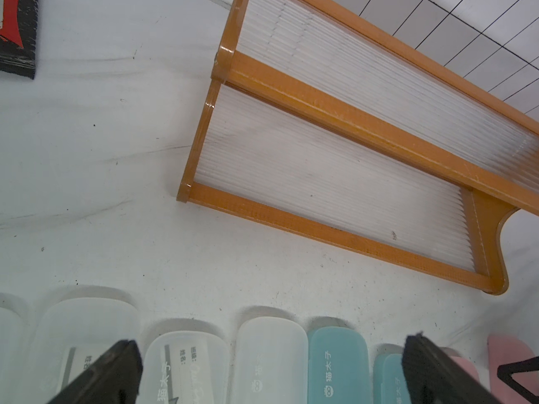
Input: Is the teal case @ (340, 386) to the gripper's left or to its right?
Output: Right.
Input: Determine the vertical component, in the gripper camera image, of the teal case @ (340, 386)'s offset from the gripper's pointing line.
Output: 0.218 metres down.
Input: if the hand moves 0.2 metres straight ahead, does it still fall short of the teal case @ (340, 386)
Output: No.
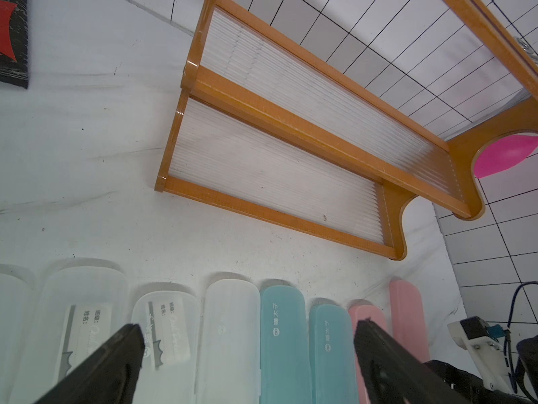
Input: Is the teal case @ (286, 377) to the gripper's left or to its right?
Output: Right.
Input: Determine the vertical component, in the gripper camera image, of the teal case @ (286, 377)'s offset from the gripper's pointing line.
Output: 0.238 metres down.
Input: if the hand moves 0.2 metres straight ahead, does it still fall short of the teal case @ (286, 377)
Output: No.
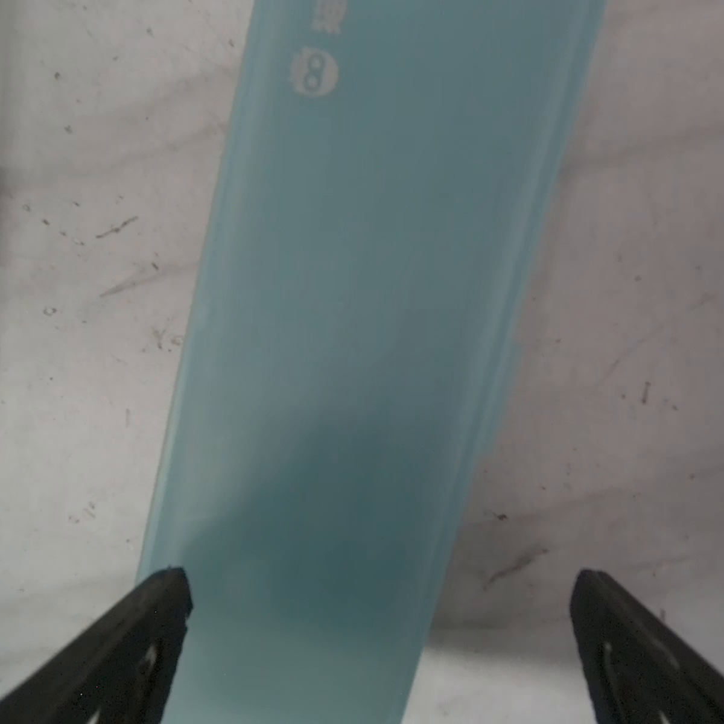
Input: Determine the vertical component, in the gripper camera image, of the teal case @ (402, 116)'s offset from the gripper's pointing line.
Output: 0.094 metres up.
Input: if the hand moves 0.03 metres straight ahead, does it still fall short of the teal case
Output: Yes.
